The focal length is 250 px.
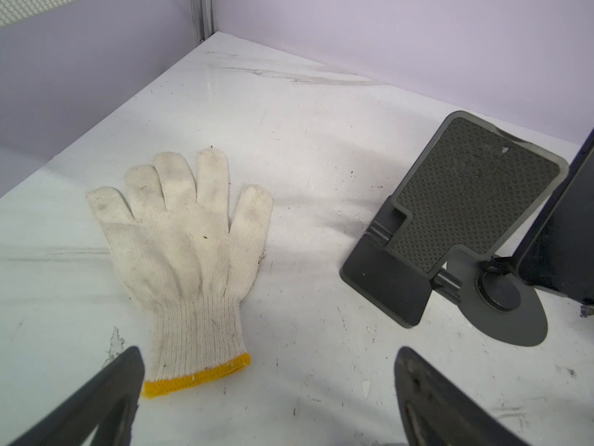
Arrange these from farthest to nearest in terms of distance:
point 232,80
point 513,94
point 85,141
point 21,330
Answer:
point 513,94 > point 232,80 > point 85,141 > point 21,330

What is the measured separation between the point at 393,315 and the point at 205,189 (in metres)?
0.197

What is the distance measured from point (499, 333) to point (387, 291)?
9.6cm

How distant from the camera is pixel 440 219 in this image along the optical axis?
0.175 m

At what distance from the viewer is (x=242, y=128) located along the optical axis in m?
0.307

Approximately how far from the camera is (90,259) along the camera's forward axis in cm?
18.9

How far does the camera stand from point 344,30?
41.9cm

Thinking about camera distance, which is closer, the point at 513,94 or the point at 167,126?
the point at 167,126

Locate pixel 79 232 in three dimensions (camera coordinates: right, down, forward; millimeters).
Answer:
(-189, 7, 199)

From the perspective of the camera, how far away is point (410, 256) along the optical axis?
18.5cm

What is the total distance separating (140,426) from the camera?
0.472 feet

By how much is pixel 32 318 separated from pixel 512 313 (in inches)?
14.87

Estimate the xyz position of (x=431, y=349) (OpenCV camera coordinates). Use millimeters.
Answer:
(102, 91, 205)

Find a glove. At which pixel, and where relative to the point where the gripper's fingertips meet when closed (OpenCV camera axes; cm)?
(183,246), offset (-8.7, -3.1, 10.7)

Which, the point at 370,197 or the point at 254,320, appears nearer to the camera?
the point at 254,320

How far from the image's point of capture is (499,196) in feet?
0.536

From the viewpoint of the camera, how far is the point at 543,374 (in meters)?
0.212

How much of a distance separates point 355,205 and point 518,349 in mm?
168
